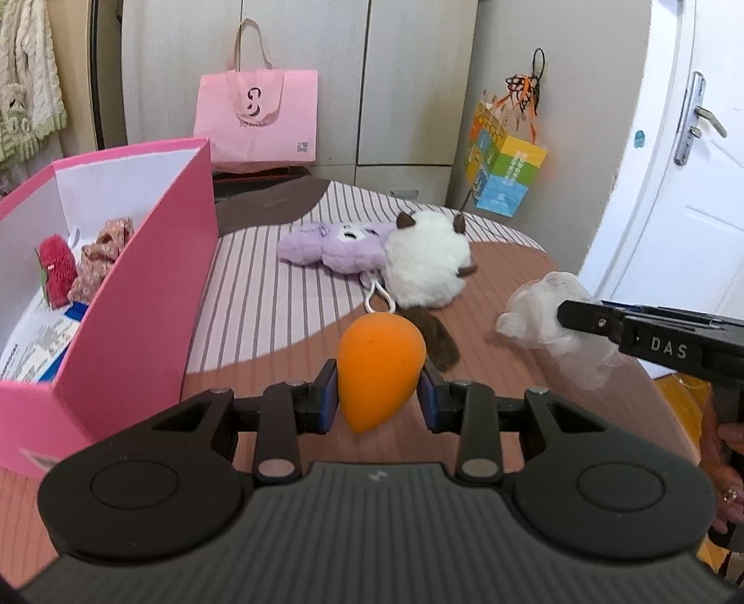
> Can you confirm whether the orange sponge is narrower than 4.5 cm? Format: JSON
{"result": true}
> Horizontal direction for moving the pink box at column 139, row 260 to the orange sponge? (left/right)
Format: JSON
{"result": "right"}
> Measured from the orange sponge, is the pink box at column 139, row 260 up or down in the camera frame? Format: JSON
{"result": "up"}
